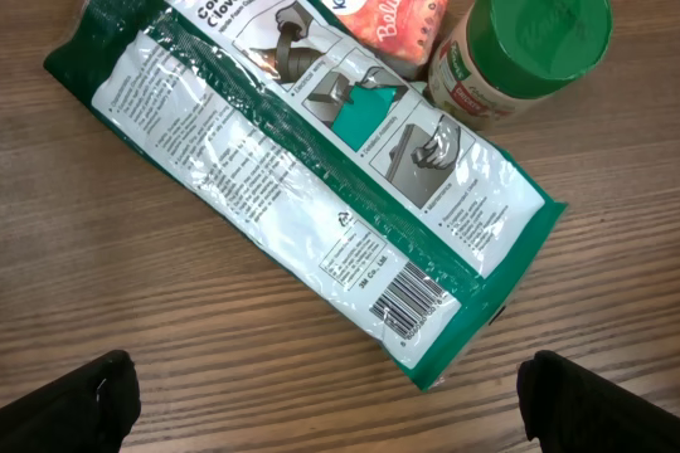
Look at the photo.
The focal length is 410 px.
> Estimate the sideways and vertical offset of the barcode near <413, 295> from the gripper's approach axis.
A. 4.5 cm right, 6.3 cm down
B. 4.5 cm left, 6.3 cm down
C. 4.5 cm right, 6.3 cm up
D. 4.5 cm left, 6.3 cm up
A.
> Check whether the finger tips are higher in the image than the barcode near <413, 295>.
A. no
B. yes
A.
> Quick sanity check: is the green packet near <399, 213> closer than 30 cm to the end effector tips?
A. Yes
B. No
A.
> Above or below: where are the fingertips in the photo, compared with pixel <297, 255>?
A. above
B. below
B.
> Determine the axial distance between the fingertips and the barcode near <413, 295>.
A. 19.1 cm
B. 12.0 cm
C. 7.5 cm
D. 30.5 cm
B.
